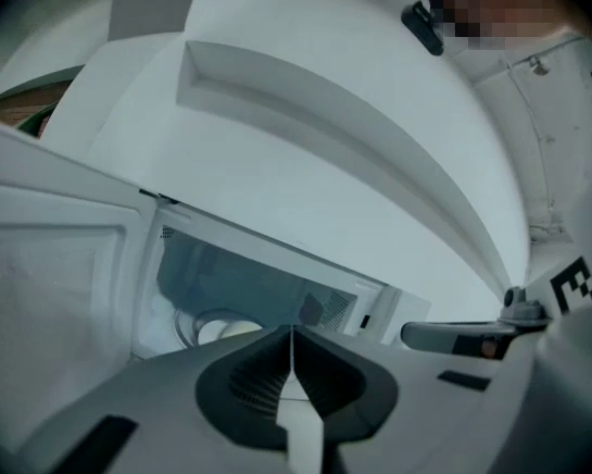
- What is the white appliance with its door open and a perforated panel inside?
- A microwave oven
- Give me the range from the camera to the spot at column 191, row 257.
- about 0.34 m
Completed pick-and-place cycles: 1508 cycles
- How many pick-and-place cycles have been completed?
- 1508 cycles
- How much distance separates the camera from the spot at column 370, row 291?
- about 0.22 m
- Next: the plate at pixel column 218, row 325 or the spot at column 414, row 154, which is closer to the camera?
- the plate at pixel column 218, row 325
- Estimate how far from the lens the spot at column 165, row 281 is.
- about 0.27 m
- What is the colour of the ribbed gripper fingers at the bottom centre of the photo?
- Black
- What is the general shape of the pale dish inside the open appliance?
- Round
